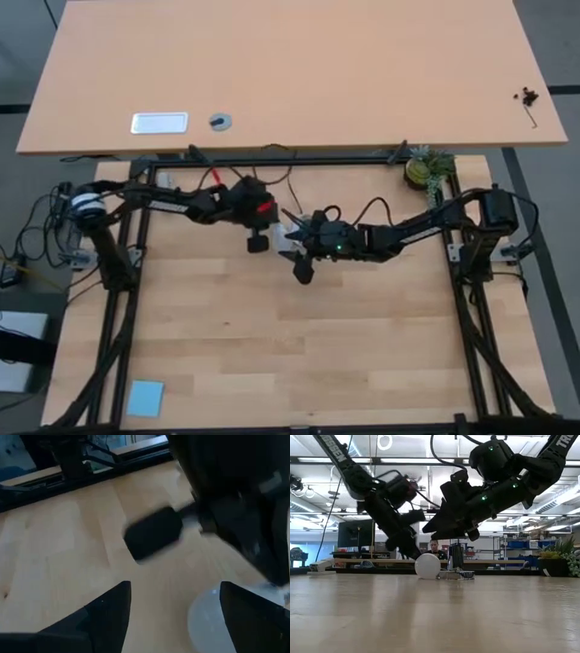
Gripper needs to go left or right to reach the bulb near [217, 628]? right
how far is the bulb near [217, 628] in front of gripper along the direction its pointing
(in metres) 0.053
